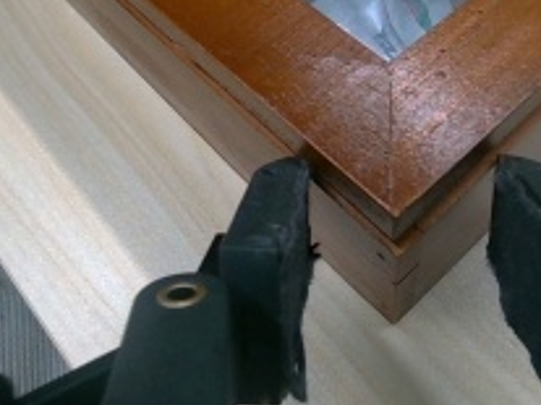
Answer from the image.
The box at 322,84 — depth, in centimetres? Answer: 8.5 cm
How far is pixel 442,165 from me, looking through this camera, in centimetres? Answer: 7.7 cm
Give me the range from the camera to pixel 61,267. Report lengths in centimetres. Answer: 16.4 cm
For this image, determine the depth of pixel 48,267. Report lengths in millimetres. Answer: 164 mm
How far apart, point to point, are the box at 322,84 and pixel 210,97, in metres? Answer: 0.035 m
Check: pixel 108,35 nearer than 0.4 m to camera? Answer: yes
